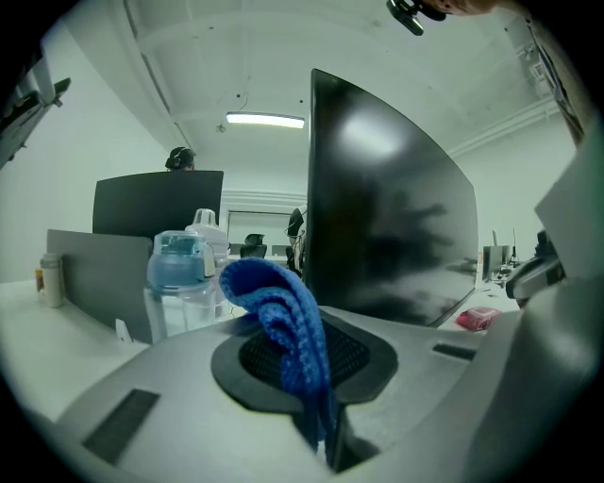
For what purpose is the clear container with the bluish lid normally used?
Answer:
It is normally used for carrying and drinking water or other beverages.
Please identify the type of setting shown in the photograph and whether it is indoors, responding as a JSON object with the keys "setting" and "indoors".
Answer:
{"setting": "office or laboratory workspace", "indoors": true}
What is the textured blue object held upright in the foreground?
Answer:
It appears to be a folded blue cloth.
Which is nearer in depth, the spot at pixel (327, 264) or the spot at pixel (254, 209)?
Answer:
the spot at pixel (327, 264)
